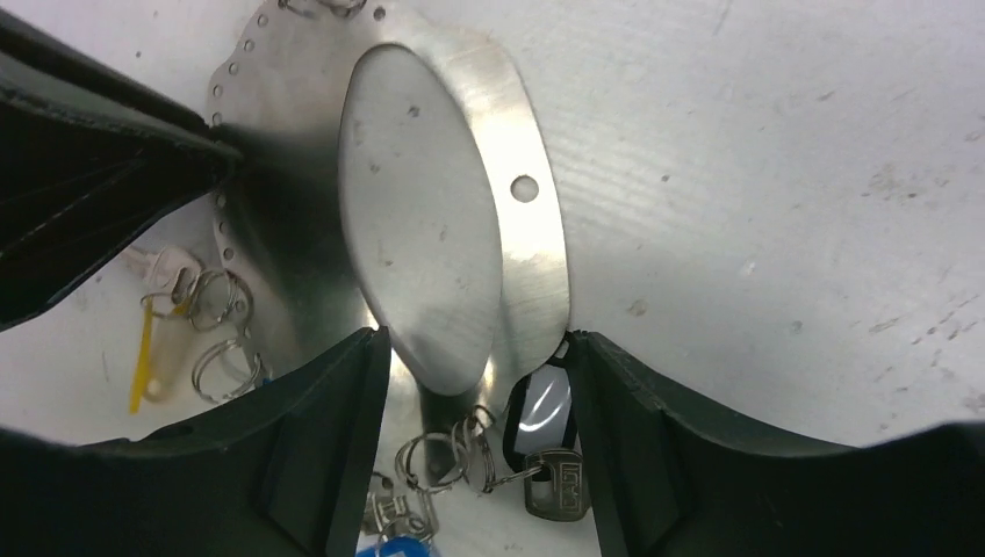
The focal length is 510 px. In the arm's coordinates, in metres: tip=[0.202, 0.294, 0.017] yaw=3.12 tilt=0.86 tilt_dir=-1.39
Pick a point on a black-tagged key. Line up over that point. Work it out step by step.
Black-tagged key: at (540, 409)
Going straight down, the gripper lands at: (487, 333)
Gap right in the picture ≈ 0.018 m
Gap up in the picture ≈ -0.024 m
Picture right, in the arm's axes = (cos(yaw), sin(yaw)) = (cos(3.12), sin(3.12)) = (-1.000, 0.022)
Picture up, in the arm's axes = (-sin(yaw), cos(yaw)) = (-0.022, -1.000)
Move = gap right × picture right + gap up × picture up = 0.018 × (-1.000, 0.022) + (-0.024) × (-0.022, -1.000) = (-0.017, 0.024) m
Target = tip + move = (0.202, 0.294) + (-0.017, 0.024) = (0.185, 0.318) m
Distance to move = √((-0.017)² + 0.024²) = 0.029 m
Already lined up (within 0.02 m)? 0.029 ≥ 0.02, so no
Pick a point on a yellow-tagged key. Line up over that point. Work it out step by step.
Yellow-tagged key: at (144, 361)
Going straight down, the gripper lands at: (487, 333)
Gap right in the picture ≈ -0.135 m
Gap up in the picture ≈ -0.015 m
Picture right, in the arm's axes = (cos(yaw), sin(yaw)) = (cos(3.12), sin(3.12)) = (-1.000, 0.022)
Picture up, in the arm's axes = (-sin(yaw), cos(yaw)) = (-0.022, -1.000)
Move = gap right × picture right + gap up × picture up = -0.135 × (-1.000, 0.022) + (-0.015) × (-0.022, -1.000) = (0.135, 0.012) m
Target = tip + move = (0.202, 0.294) + (0.135, 0.012) = (0.337, 0.306) m
Distance to move = √(0.135² + 0.012²) = 0.136 m
Already lined up (within 0.02 m)? 0.136 ≥ 0.02, so no
